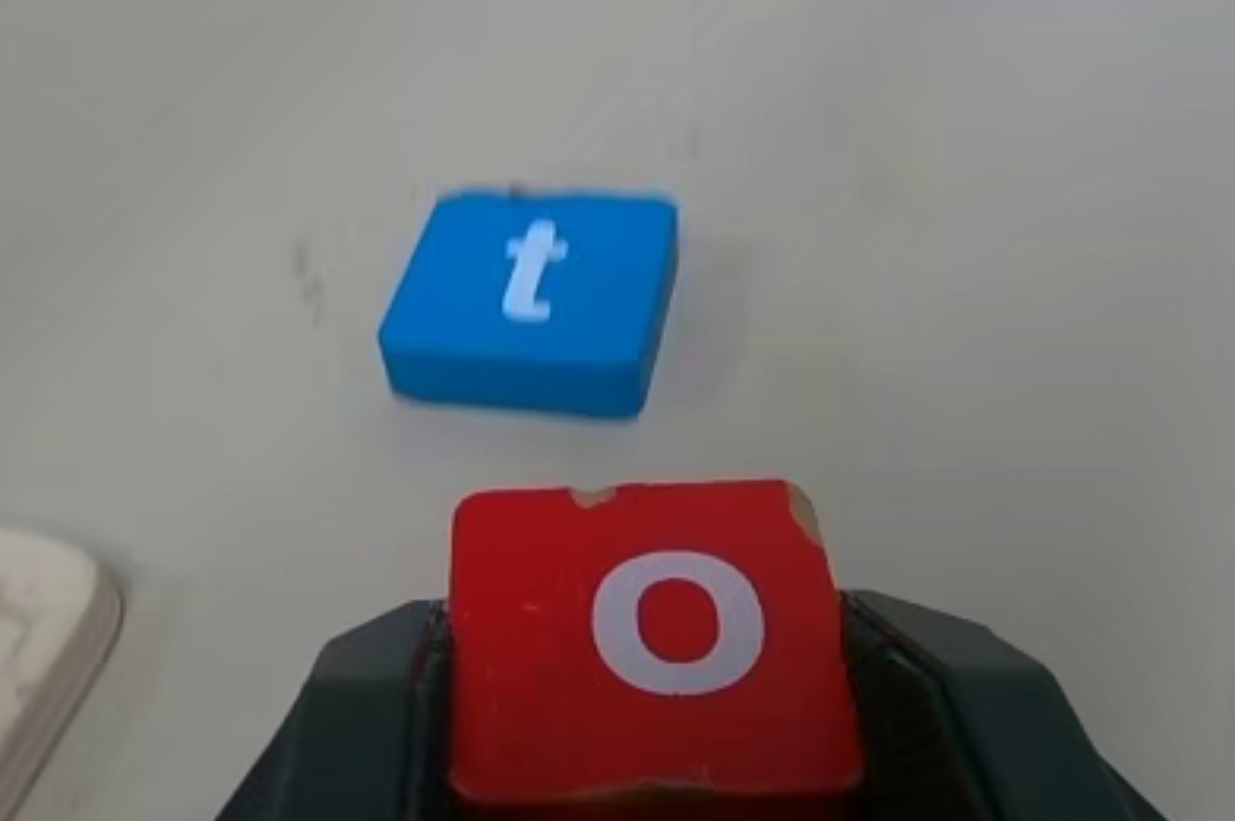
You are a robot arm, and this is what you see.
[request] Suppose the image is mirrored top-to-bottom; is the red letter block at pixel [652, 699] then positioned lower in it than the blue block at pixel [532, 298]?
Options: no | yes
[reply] no
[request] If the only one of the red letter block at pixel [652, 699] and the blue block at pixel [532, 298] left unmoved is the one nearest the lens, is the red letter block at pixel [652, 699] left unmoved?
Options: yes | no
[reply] yes
